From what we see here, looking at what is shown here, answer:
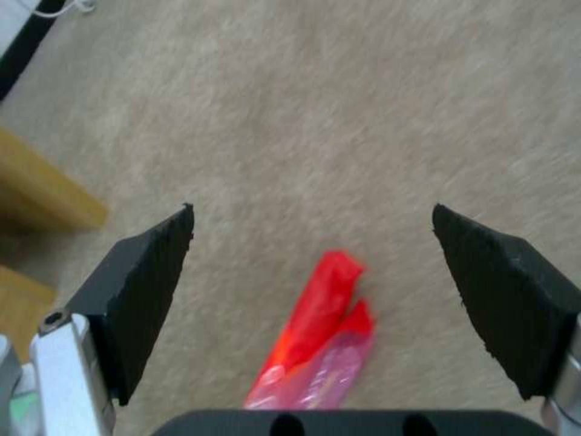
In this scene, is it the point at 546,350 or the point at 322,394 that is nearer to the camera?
the point at 546,350

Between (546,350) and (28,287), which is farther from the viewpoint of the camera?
(28,287)

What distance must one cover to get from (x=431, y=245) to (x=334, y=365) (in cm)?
13.2

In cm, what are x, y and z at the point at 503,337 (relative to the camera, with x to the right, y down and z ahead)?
(6.2, 2.7, 8.6)

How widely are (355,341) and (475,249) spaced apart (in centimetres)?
17.2

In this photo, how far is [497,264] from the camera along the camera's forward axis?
0.289ft

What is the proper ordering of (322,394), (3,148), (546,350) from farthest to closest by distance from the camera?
(3,148), (322,394), (546,350)

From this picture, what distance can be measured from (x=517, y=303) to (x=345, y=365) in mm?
189

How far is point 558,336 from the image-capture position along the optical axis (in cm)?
7.0

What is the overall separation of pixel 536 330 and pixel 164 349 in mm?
343

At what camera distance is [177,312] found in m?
0.346

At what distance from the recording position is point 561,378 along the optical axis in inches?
2.80

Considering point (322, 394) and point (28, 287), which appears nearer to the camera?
point (322, 394)

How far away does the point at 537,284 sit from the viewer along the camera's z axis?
0.076 meters

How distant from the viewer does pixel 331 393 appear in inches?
9.72

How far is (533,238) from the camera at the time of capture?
0.268m

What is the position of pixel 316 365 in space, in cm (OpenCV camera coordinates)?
(2.1, 9.6, 25.2)

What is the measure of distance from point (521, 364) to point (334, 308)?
18.1 cm

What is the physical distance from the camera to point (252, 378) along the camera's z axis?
0.939 feet

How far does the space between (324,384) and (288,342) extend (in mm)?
40

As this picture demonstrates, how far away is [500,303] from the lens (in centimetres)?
8.7

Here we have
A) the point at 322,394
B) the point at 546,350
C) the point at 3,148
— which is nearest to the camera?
the point at 546,350

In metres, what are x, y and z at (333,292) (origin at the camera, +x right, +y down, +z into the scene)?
(0.036, 0.050, 0.258)
